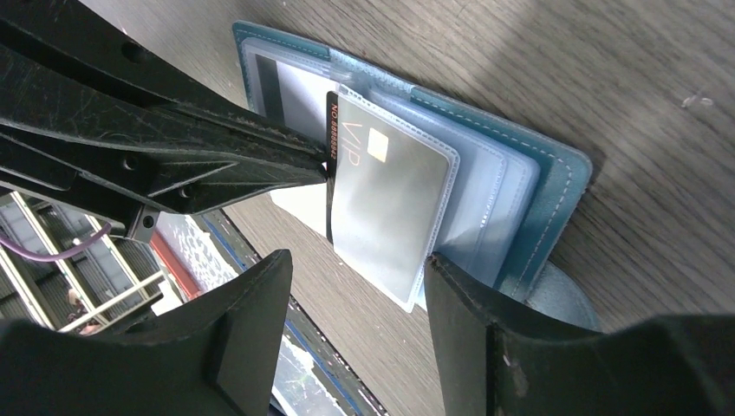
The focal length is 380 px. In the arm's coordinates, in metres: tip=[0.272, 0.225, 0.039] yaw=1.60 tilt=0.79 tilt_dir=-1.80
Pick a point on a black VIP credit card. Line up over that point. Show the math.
Black VIP credit card: at (389, 199)
Spot straight below the gripper: (383, 237)
Error right in the image ≈ 0.003 m
Error up in the image ≈ 0.022 m
Image right, in the arm's axes = (cos(yaw), sin(yaw)) = (cos(1.60), sin(1.60)) = (-0.029, 1.000)
Image up, in the arm's axes = (-sin(yaw), cos(yaw)) = (-1.000, -0.029)
Move = error right × image right + error up × image up = 0.003 × (-0.029, 1.000) + 0.022 × (-1.000, -0.029) = (-0.022, 0.002) m
Target = tip + move = (0.272, 0.225) + (-0.022, 0.002) = (0.250, 0.227) m
Distance to move = √((-0.022)² + 0.002²) = 0.022 m
Lined up before moving (within 0.02 m)? 0.022 ≥ 0.02, so no
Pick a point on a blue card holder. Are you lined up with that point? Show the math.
Blue card holder: at (555, 191)
Spot straight below the gripper: (383, 237)
Error right in the image ≈ 0.055 m
Error up in the image ≈ 0.050 m
Image right, in the arm's axes = (cos(yaw), sin(yaw)) = (cos(1.60), sin(1.60)) = (-0.029, 1.000)
Image up, in the arm's axes = (-sin(yaw), cos(yaw)) = (-1.000, -0.029)
Move = error right × image right + error up × image up = 0.055 × (-0.029, 1.000) + 0.050 × (-1.000, -0.029) = (-0.052, 0.054) m
Target = tip + move = (0.272, 0.225) + (-0.052, 0.054) = (0.220, 0.279) m
Distance to move = √((-0.052)² + 0.054²) = 0.075 m
Lined up (within 0.02 m)? 0.075 ≥ 0.02, so no
